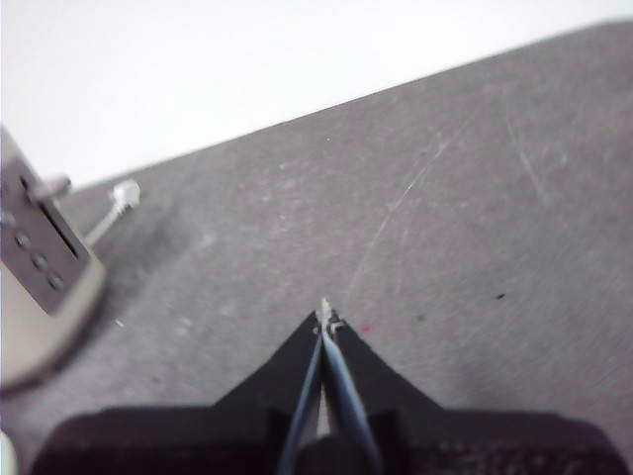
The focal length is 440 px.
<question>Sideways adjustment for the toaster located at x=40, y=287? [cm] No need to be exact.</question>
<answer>Best guess: 22 cm left.</answer>
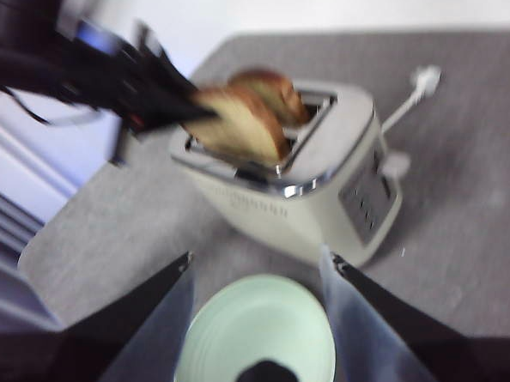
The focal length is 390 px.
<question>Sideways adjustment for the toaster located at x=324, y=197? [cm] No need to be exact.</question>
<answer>Best guess: 6 cm right.</answer>
